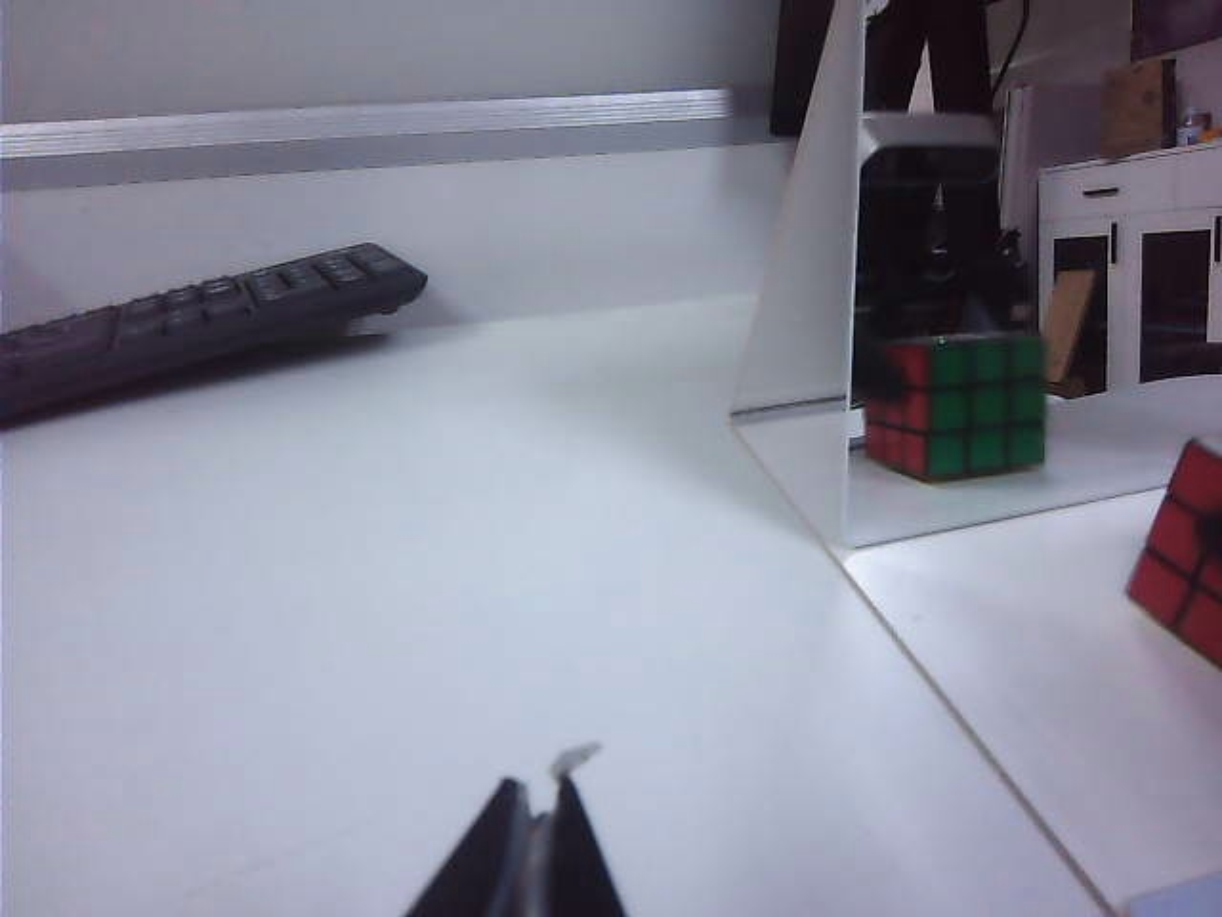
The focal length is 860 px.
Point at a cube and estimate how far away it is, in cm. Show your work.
Position in the image: (965, 419)
Endpoints: (955, 337), (955, 478)
Size in the image = 478 − 337 = 141 px
Real size ≈ 5.7 cm
Distance = focal length × real size ÷ size in the image = 860 × 5.7 ÷ 141 = 34.8 cm
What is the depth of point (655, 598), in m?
0.29
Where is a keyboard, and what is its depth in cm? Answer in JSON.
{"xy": [83, 354], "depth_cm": 39.8}
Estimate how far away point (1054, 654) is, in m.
0.26
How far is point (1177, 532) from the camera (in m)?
0.26
